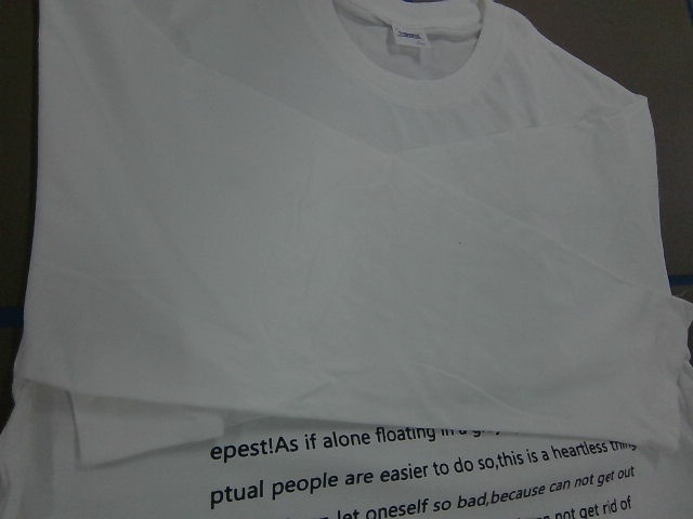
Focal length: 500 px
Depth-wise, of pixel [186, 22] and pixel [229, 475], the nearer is pixel [229, 475].
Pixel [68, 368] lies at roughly 0.251 metres from the camera.
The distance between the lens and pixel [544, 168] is 0.426 metres.
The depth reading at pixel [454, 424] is 0.334 metres.
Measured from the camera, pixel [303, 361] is 0.301 metres away.
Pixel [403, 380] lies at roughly 0.326 metres from the camera.
